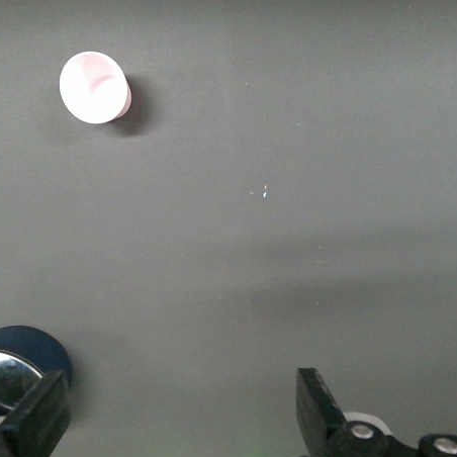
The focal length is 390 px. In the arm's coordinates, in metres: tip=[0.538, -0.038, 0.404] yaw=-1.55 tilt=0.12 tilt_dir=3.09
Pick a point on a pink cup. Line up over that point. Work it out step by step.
Pink cup: pixel (93, 88)
Where the gripper would land: (203, 231)
Offset right in the image ~ -0.126 m
Offset up in the image ~ 0.185 m
Image right, in the arm's axes = (cos(yaw), sin(yaw)) = (cos(-1.55), sin(-1.55)) = (0.021, -1.000)
Image up, in the arm's axes = (-sin(yaw), cos(yaw)) = (1.000, 0.021)
Move = offset right * image right + offset up * image up = -0.126 * (0.021, -1.000) + 0.185 * (1.000, 0.021) = (0.182, 0.130) m
Goal = tip + move = (0.538, -0.038) + (0.182, 0.130) = (0.720, 0.092) m
Distance to move = sqrt(0.182**2 + 0.130**2) = 0.224 m
Lined up already (within 0.02 m)? 0.224 >= 0.02, so no
